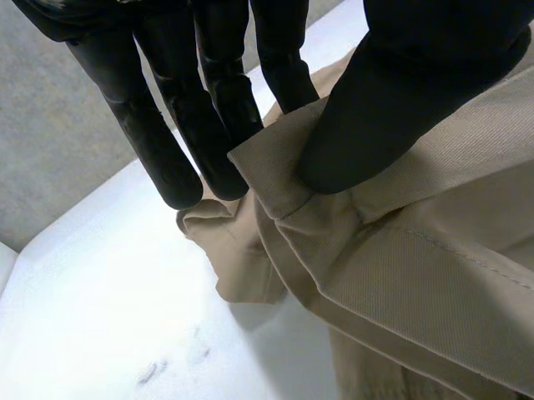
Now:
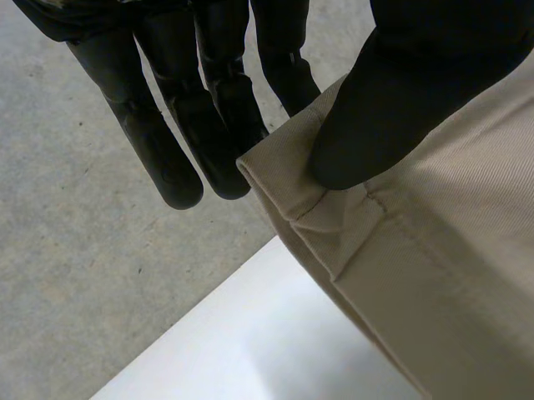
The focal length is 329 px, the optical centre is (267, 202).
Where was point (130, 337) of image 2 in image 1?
[114, 158]
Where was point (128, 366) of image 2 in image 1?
[114, 176]
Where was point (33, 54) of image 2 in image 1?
out of view
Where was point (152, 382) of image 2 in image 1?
[134, 178]
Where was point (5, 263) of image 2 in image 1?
[17, 95]
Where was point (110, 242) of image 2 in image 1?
[95, 87]
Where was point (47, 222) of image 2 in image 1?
[45, 66]
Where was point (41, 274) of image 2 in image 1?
[45, 106]
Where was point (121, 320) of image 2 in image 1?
[106, 145]
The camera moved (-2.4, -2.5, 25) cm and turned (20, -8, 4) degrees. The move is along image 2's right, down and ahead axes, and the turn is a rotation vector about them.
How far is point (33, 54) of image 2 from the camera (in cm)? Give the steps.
Same point in image 1: out of view, so can't triangulate
Depth by eye ≈ 44.6 cm
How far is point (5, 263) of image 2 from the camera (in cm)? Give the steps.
Same point in image 1: (17, 95)
Lens distortion: small
Without the rotation = (17, 95) rotated by (-20, 8, -4) degrees = (89, 231)
Shift in x = 89 − 5 = 84 px
Pixels from centre = 89 − 267 = -178 px
Depth = (focal length × move right − pixels from centre × move ahead) / shift = (329 × (-2.4) − (-178) × 25) / 84 = (-789.6 − (-4450)) / 84 = 3660.4 / 84 = 43.6 cm
